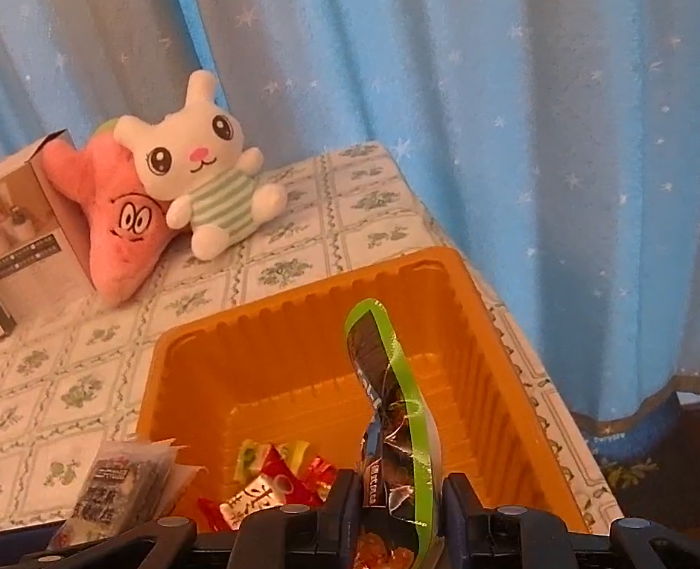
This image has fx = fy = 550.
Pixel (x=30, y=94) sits 77.5 cm from the camera.
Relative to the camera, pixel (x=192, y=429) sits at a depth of 34.3 cm.
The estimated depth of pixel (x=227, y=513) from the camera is 27.7 cm.
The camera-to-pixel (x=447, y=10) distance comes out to 67.5 cm.
